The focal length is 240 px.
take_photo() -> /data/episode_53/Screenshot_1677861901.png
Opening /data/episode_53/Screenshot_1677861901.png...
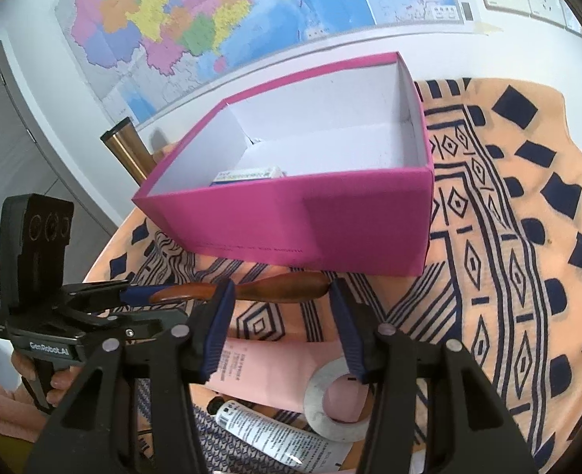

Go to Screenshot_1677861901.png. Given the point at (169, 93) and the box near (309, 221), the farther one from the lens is the point at (169, 93).
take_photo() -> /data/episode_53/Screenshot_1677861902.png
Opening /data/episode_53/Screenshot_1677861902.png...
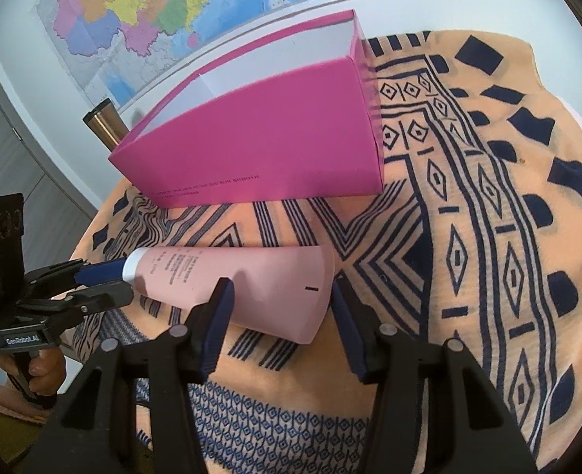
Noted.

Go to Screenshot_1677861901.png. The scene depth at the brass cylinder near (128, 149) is sixteen inches.
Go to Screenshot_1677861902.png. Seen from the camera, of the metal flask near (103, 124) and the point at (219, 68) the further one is the metal flask near (103, 124).
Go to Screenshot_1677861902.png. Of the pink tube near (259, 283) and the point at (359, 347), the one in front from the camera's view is the point at (359, 347).
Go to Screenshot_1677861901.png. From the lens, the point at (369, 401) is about five inches away.
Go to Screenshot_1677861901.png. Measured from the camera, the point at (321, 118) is thirteen inches away.
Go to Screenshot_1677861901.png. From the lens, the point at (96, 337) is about four inches away.
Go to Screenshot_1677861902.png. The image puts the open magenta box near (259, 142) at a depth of six inches.
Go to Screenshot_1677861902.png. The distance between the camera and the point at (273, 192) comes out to eight inches.
